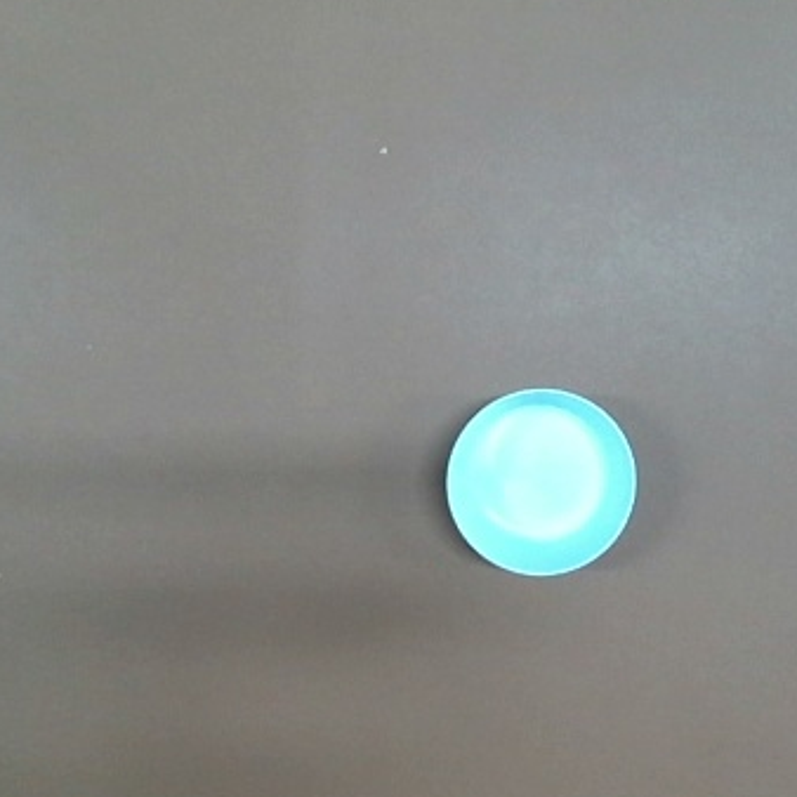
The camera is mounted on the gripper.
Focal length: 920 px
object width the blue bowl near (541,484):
12.8 centimetres
